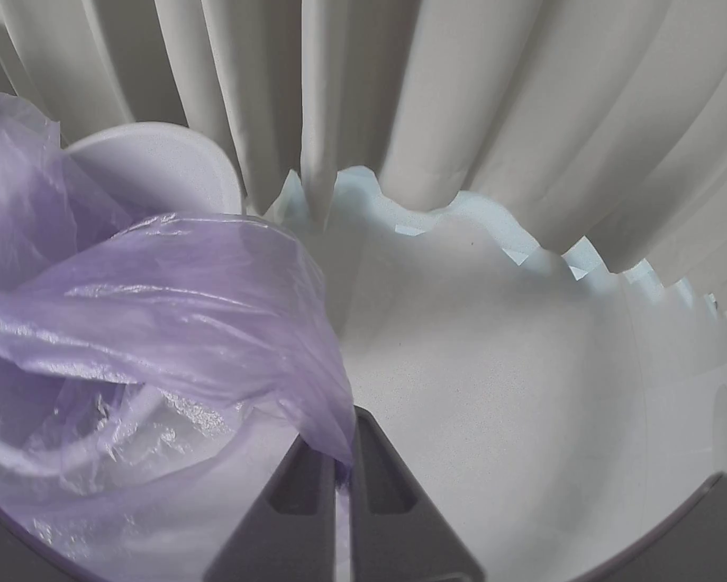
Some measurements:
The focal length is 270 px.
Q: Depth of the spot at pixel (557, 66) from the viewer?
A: ~229 mm
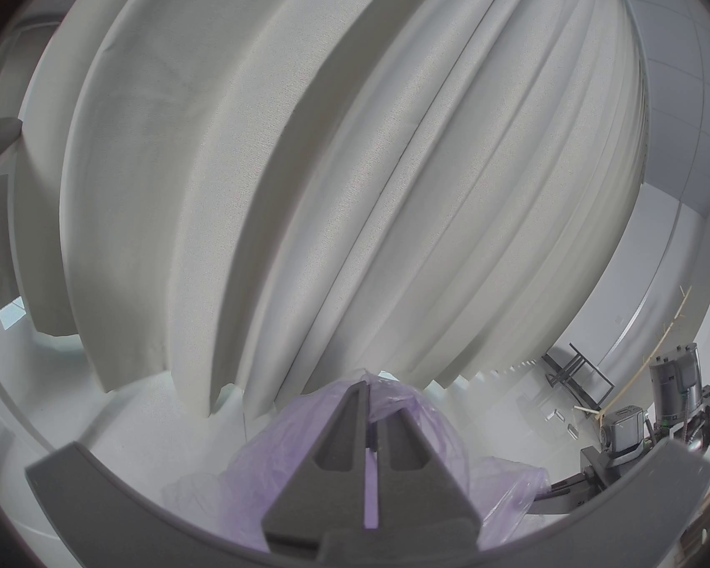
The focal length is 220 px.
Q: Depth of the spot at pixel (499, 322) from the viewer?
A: ~619 mm
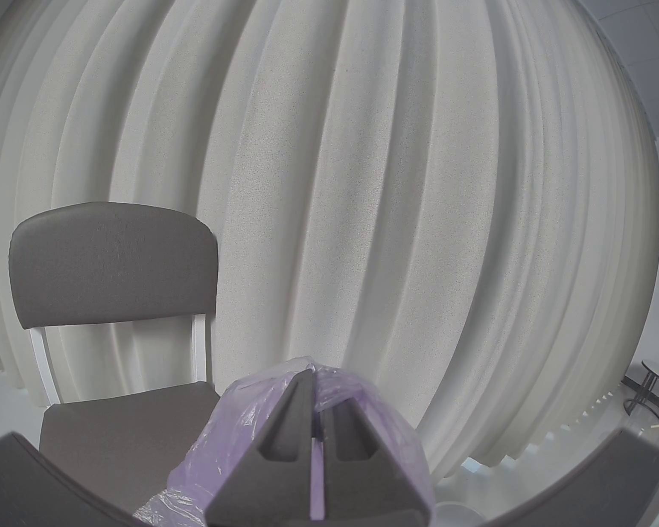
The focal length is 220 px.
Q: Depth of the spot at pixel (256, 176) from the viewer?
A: ~340 mm
